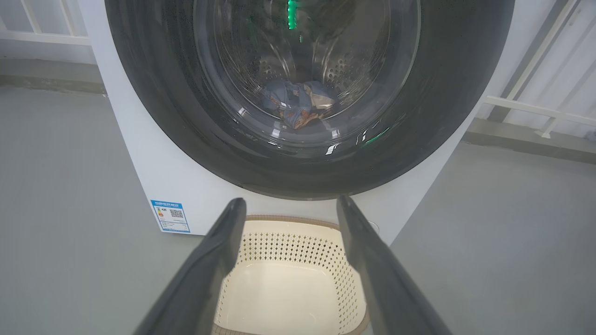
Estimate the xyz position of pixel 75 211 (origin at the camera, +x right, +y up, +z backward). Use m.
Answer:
(-0.566, -0.122, -0.549)

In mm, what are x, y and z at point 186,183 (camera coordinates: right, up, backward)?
(-212, -38, -430)

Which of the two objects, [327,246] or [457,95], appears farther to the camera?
[327,246]

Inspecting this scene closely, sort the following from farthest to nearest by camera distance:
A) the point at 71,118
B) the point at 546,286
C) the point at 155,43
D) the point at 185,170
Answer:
the point at 71,118 → the point at 546,286 → the point at 185,170 → the point at 155,43

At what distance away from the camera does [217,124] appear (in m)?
0.34

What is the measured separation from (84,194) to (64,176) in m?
0.10

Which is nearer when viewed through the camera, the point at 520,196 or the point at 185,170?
the point at 185,170

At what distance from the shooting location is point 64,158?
0.64 metres

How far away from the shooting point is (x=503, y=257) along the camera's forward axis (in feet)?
2.02

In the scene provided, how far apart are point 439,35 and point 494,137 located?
51.88 inches

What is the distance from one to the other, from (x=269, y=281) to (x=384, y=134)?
15.37 inches

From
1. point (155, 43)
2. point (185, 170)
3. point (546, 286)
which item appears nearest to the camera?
point (155, 43)

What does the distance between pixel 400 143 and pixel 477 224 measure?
61.5 cm

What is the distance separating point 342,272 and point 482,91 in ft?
1.31

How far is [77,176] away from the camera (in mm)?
618

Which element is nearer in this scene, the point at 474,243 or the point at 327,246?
the point at 327,246

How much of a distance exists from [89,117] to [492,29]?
110.3 centimetres

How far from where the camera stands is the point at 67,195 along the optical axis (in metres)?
0.58

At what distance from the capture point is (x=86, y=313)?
393mm

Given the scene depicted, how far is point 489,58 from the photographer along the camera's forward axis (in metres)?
0.25

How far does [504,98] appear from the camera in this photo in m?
1.21

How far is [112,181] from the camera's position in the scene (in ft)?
2.07

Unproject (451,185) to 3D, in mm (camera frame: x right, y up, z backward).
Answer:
(594, -87, -869)
